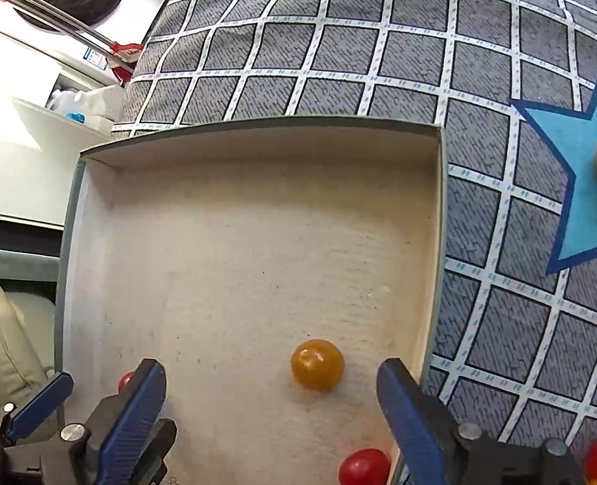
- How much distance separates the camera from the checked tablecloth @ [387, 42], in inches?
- Approx. 6.5 in
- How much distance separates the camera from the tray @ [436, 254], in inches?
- Approx. 4.5 in
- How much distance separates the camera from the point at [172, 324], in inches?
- Approx. 7.0 in
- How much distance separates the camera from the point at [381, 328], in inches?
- Approx. 5.7 in
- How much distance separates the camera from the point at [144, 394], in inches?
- Approx. 3.2 in
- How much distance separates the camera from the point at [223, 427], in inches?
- Approx. 6.2 in
